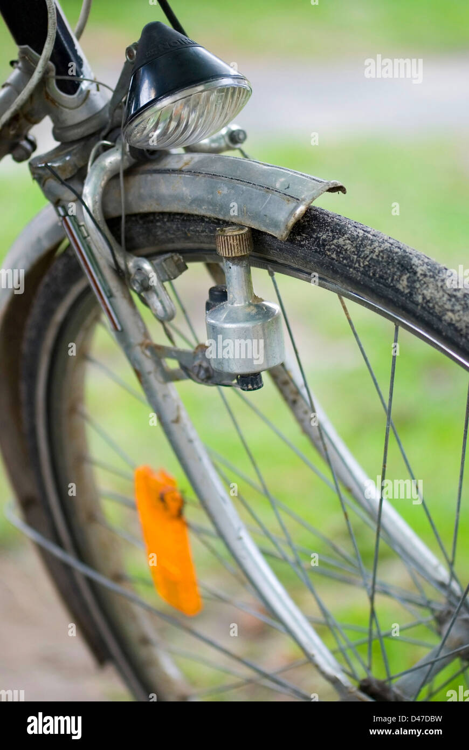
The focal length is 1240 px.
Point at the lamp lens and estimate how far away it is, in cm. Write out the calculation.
Location: (188, 115)
Edges: (126, 140), (249, 89)
Size in pixels = sqrt((249 - 126)**2 + (140 - 89)**2) = 133 px
Actual size ~ 7.3 cm
Depth = focal length * actual size / size in pixels = 1240 * 7.3 / 133 = 68.1 cm
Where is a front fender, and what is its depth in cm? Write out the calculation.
Location: (219, 191)
Edges: (109, 184), (345, 191)
Size in pixels = sqrt((345 - 109)**2 + (191 - 184)**2) = 236 px
Actual size ~ 13.4 cm
Depth = focal length * actual size / size in pixels = 1240 * 13.4 / 236 = 70.4 cm
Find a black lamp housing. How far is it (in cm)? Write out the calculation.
Location: (179, 91)
Edges: (124, 134), (221, 60)
Size in pixels = sqrt((221 - 124)**2 + (134 - 60)**2) = 122 px
Actual size ~ 6.6 cm
Depth = focal length * actual size / size in pixels = 1240 * 6.6 / 122 = 67.1 cm
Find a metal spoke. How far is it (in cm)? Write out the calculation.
Location: (329, 459)
Edges: (269, 271), (386, 673)
Size in pixels = sqrt((386 - 269)**2 + (673 - 271)**2) = 419 px
Actual size ~ 27.1 cm
Depth = focal length * actual size / size in pixels = 1240 * 27.1 / 419 = 80.2 cm
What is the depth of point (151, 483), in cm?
87.6
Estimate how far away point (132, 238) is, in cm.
77.6
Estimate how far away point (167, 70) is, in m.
0.66
